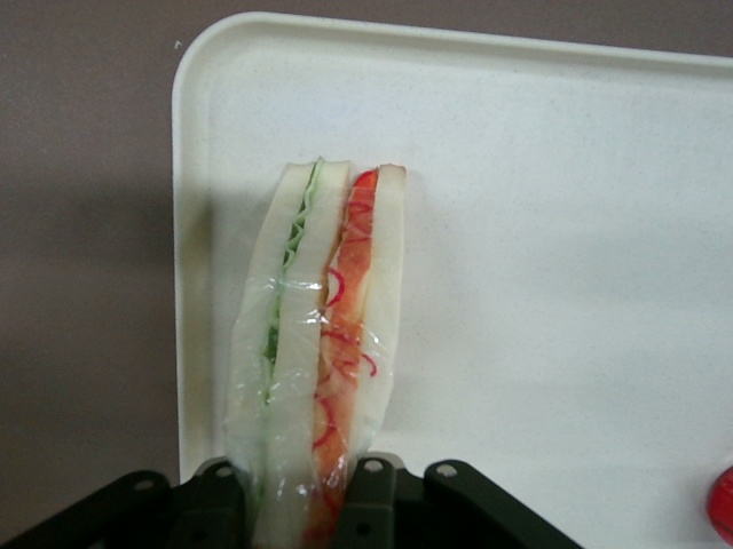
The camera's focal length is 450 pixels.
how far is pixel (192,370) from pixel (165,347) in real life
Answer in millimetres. The distance is about 16 millimetres.
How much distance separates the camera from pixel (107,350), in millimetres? Close to 202 millimetres.
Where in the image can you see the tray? (549,230)
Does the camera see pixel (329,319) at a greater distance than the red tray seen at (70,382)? I can't answer that: there isn't a red tray in the photo.
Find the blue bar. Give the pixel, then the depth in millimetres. I can't see the blue bar here.
